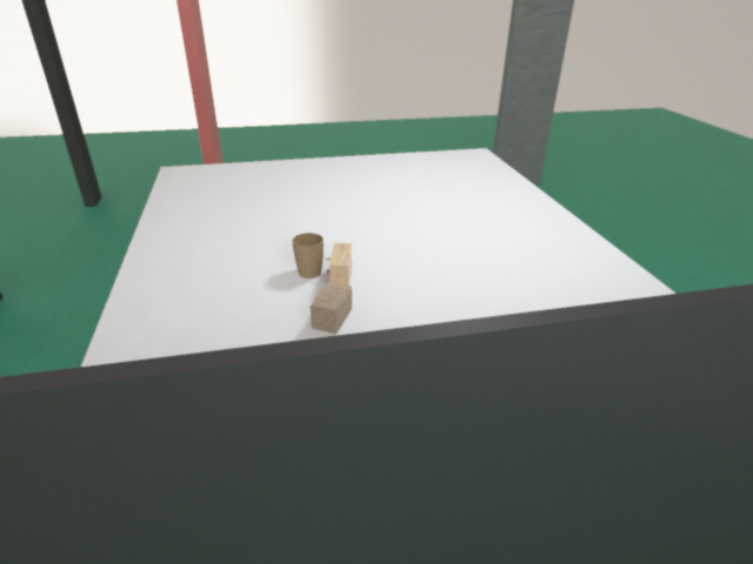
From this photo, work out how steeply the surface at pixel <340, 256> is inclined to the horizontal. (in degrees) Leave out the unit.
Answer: 0
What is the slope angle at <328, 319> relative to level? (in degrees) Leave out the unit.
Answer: 90
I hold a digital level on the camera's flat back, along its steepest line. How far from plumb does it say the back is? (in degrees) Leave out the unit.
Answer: 32
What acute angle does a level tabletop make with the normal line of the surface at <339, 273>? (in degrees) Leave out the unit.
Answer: 0
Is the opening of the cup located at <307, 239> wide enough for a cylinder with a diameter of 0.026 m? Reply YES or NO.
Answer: YES
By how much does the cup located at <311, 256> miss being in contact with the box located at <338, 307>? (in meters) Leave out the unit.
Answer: 0.089
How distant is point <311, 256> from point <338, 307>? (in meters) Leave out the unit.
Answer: 0.170
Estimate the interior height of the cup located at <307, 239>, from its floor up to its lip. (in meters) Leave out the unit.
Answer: 0.068
